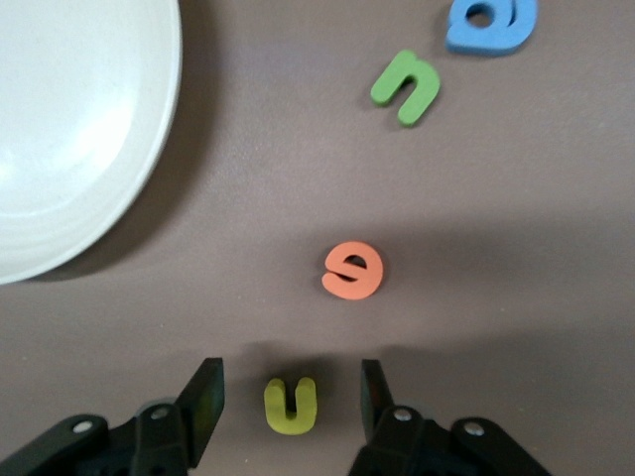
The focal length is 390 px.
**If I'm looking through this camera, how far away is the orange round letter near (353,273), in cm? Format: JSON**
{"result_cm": 16.7}

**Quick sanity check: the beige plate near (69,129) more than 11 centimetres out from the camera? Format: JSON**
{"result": true}

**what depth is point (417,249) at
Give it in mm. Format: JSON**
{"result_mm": 172}

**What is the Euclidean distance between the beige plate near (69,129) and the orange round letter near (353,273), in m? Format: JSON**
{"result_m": 0.148}

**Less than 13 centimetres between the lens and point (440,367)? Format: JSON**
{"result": false}

